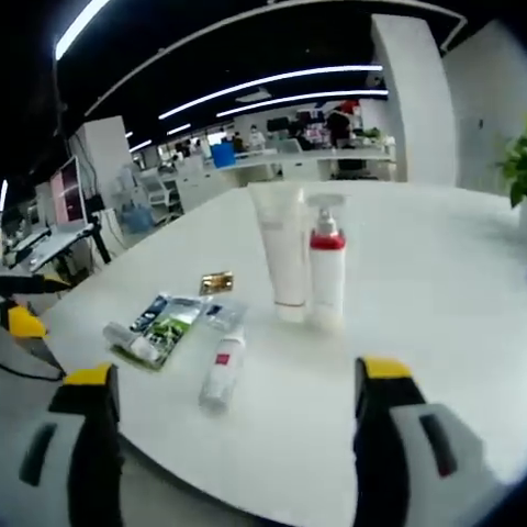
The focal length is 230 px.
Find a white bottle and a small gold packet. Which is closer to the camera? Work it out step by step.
White bottle: pixel (217, 389), depth ≈ 20.4 cm
Small gold packet: pixel (220, 282), depth ≈ 43.4 cm
Depths: 20.4 < 43.4
Closer: white bottle
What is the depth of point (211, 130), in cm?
502.4
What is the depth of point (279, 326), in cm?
30.3
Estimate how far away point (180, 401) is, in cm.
22.5
